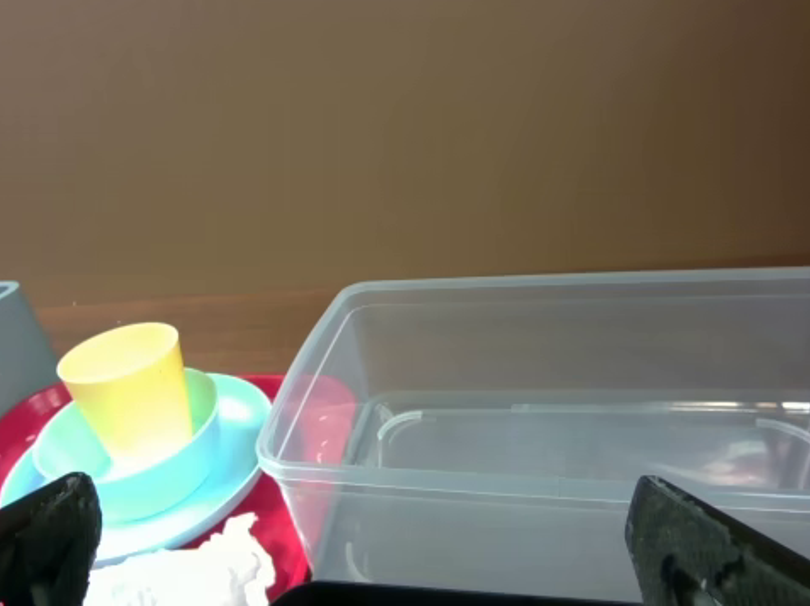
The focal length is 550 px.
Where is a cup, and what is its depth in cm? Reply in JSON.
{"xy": [121, 370], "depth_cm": 35.6}
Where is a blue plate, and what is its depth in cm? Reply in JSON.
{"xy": [174, 527], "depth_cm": 32.4}
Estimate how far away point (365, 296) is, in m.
0.372
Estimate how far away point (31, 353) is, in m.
0.494
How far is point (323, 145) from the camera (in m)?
0.571
